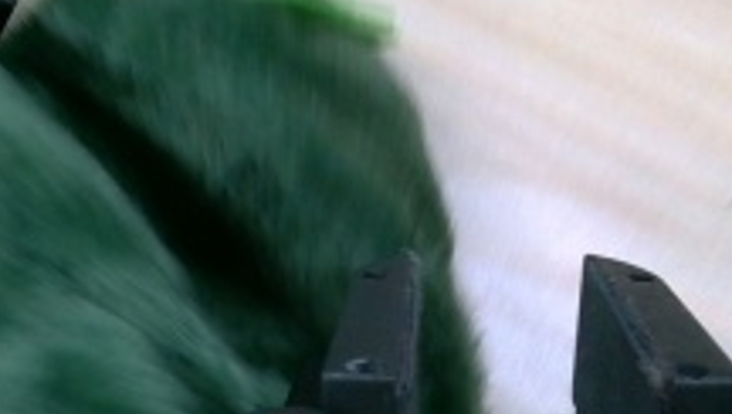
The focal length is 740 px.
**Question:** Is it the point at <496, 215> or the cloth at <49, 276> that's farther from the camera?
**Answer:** The point at <496, 215>.

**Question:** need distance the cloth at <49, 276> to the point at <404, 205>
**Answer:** About 1.8 in.

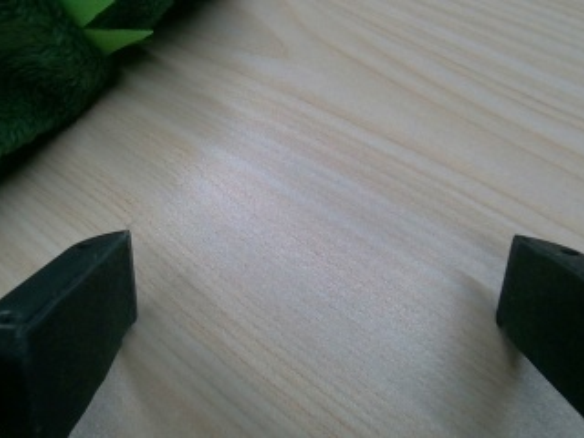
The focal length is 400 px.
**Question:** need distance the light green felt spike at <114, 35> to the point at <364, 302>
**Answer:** About 4.2 in.

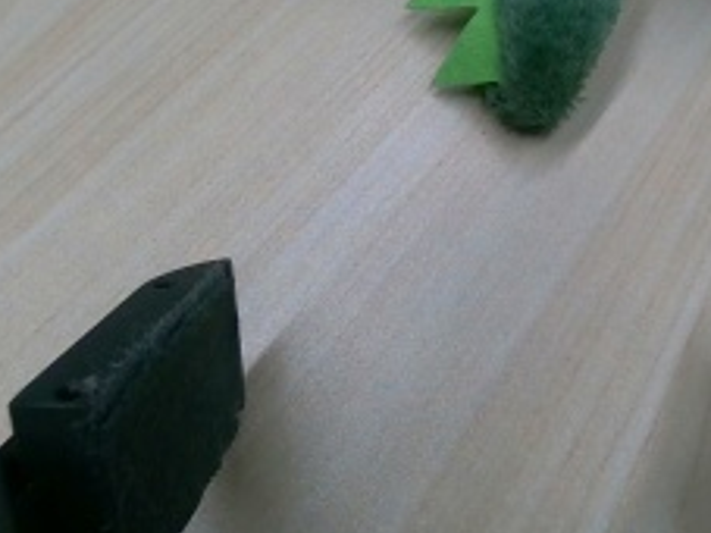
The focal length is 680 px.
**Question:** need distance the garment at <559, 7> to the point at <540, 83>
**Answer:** About 0.5 in.

